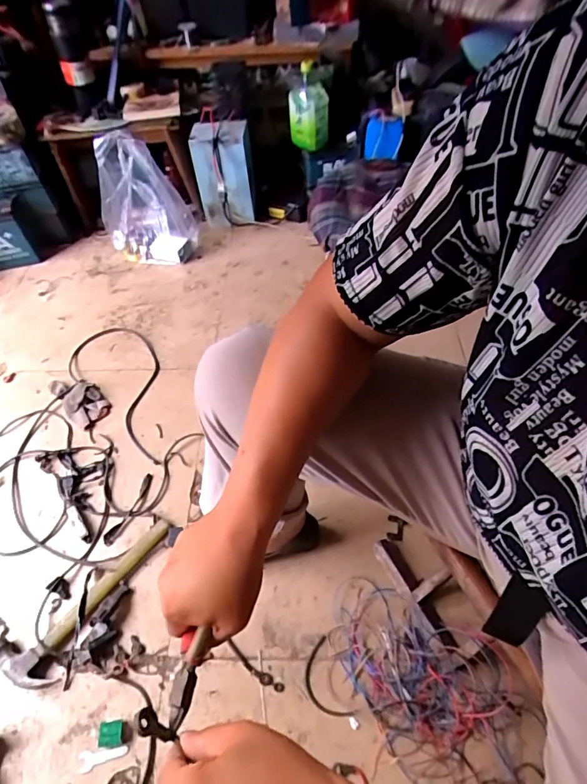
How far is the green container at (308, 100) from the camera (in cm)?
129.0
